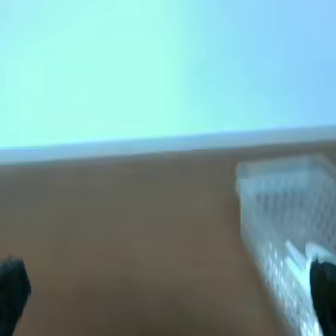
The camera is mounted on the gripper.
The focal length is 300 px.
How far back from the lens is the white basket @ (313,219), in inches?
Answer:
Roughly 17.4 inches from the viewpoint.
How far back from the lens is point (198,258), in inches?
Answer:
Roughly 16.2 inches from the viewpoint.
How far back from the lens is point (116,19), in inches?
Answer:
Roughly 21.0 inches from the viewpoint.
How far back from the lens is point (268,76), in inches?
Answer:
Roughly 23.7 inches from the viewpoint.
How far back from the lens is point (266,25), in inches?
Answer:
Roughly 21.8 inches from the viewpoint.
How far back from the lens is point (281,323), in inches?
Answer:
Roughly 12.8 inches from the viewpoint.
